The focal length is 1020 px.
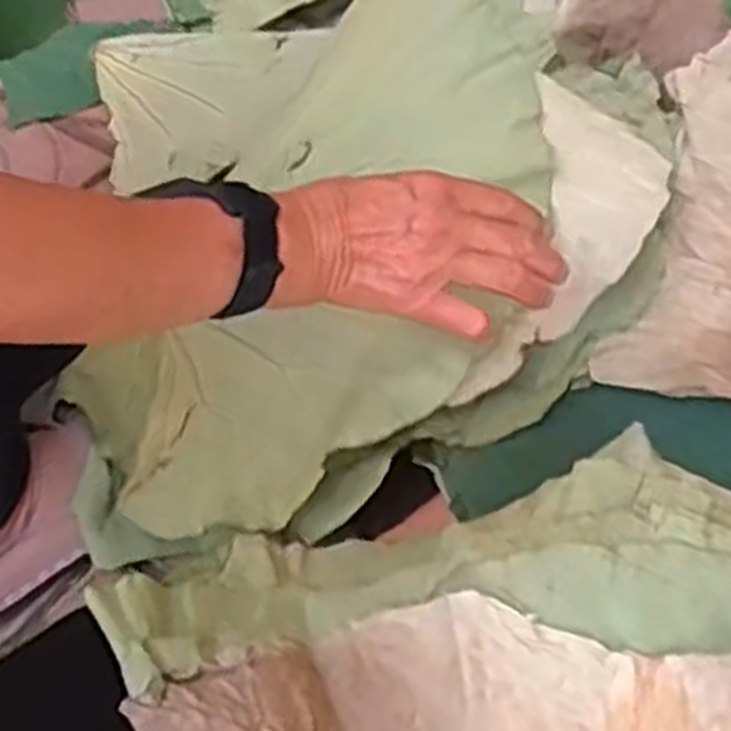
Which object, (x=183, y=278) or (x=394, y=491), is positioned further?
(x=394, y=491)

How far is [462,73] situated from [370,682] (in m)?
0.42

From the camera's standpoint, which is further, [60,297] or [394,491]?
[394,491]

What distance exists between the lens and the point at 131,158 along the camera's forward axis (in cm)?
99.1

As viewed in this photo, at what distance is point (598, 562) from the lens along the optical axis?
1.416 ft

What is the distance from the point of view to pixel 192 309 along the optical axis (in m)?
0.46

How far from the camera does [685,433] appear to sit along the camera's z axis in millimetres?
648

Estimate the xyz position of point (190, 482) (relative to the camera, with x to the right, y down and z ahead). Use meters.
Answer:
(-0.101, 0.066, 0.589)

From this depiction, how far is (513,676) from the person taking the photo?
42.2cm

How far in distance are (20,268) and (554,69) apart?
2.122 ft

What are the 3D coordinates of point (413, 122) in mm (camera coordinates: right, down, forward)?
(33, -170, 705)

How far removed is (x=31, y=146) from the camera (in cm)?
102.4

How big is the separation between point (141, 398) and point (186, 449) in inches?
4.74

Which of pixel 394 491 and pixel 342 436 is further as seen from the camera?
pixel 394 491

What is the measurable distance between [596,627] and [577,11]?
581mm

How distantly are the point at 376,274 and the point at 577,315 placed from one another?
14.9 centimetres

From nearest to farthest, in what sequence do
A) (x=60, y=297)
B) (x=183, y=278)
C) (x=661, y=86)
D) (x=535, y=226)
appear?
(x=60, y=297), (x=183, y=278), (x=535, y=226), (x=661, y=86)

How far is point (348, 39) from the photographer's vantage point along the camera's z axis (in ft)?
2.42

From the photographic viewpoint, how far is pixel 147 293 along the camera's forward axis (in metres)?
0.43

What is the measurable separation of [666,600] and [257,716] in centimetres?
16.5

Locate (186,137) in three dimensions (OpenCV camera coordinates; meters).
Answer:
(-0.174, -0.221, 0.962)

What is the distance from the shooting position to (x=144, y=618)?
46.3 cm

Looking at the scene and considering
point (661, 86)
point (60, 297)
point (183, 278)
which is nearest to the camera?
point (60, 297)
